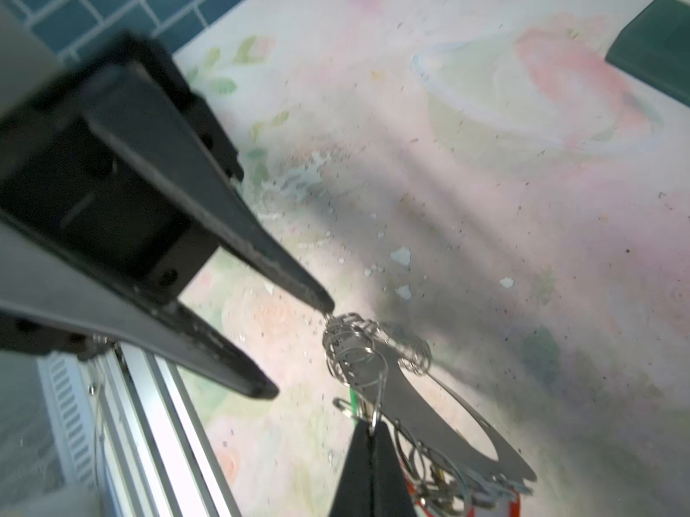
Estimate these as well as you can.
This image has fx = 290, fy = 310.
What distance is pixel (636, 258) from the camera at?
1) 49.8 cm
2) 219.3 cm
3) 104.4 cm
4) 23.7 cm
4
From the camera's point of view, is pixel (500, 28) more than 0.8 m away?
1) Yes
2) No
2
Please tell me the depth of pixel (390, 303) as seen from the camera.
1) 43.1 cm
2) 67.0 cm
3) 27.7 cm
3
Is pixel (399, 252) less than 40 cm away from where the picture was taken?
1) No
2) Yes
2
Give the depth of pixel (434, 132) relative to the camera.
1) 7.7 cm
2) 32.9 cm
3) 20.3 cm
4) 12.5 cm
2
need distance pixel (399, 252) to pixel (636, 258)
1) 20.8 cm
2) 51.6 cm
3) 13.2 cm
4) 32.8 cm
1
